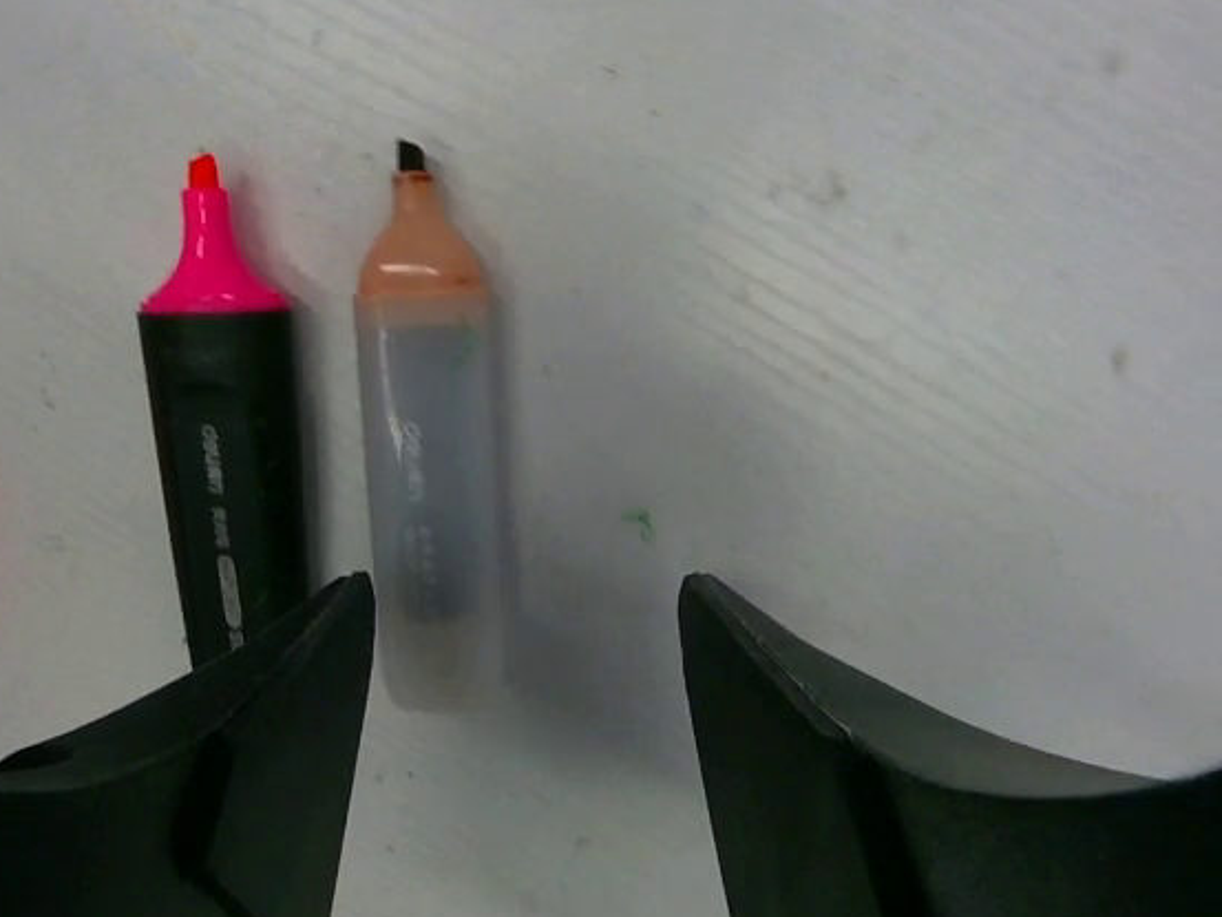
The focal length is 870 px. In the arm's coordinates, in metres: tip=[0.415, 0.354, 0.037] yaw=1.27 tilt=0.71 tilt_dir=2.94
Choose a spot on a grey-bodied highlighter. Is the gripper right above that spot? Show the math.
Grey-bodied highlighter: at (427, 502)
Going straight down, the gripper lands at: (533, 527)
Gap right in the picture: about -0.017 m
Gap up in the picture: about 0.007 m
Picture right, in the arm's axes = (cos(yaw), sin(yaw)) = (cos(1.27), sin(1.27)) = (0.296, 0.955)
Picture up, in the arm's axes = (-sin(yaw), cos(yaw)) = (-0.955, 0.296)
Move = gap right * picture right + gap up * picture up = -0.017 * (0.296, 0.955) + 0.007 * (-0.955, 0.296) = (-0.012, -0.014) m
Target = tip + move = (0.415, 0.354) + (-0.012, -0.014) = (0.403, 0.340) m
Length of the move = sqrt((-0.012)^2 + (-0.014)^2) = 0.018 m
Lined up (within 0.02 m)? 0.018 < 0.02, so yes
